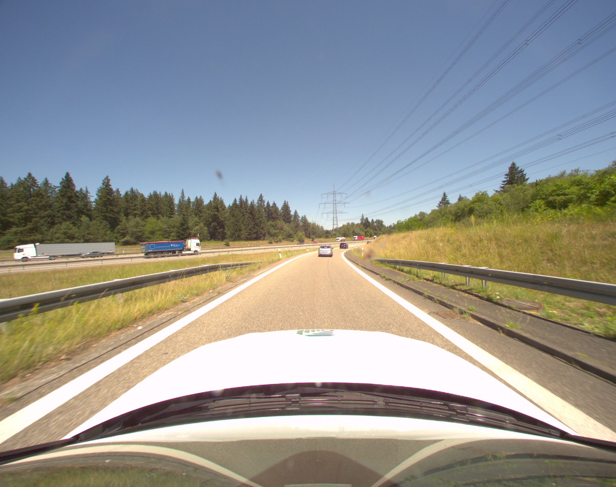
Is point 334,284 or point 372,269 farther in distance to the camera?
point 372,269

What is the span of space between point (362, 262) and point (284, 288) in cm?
1082

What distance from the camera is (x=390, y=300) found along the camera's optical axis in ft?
20.7

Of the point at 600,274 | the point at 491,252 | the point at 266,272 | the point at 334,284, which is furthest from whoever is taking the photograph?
the point at 266,272

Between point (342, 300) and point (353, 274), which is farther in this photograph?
point (353, 274)

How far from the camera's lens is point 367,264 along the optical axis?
15858mm

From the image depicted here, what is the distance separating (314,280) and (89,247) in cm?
7641

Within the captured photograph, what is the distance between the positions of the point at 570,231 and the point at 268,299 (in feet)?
36.8

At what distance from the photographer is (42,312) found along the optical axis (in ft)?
10.8

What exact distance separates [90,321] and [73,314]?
68 cm

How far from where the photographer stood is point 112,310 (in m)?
4.41

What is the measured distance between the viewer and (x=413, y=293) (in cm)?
723

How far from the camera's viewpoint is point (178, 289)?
6605 mm

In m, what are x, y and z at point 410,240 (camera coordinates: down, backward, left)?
(-0.19, -20.72, -8.86)

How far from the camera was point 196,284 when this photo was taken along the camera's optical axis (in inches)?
297

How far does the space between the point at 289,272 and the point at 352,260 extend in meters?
9.60

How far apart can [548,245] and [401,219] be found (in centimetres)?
4898

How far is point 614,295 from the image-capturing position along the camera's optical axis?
10.8 ft

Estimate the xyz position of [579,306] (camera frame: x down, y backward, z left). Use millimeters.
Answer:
(1459, -5305, -6163)

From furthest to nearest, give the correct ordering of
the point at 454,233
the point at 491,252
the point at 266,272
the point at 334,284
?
1. the point at 454,233
2. the point at 266,272
3. the point at 491,252
4. the point at 334,284

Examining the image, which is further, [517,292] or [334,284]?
[334,284]

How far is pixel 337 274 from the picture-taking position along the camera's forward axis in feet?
39.2

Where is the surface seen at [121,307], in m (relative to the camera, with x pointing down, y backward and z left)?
(1.29, -4.64, 3.83)
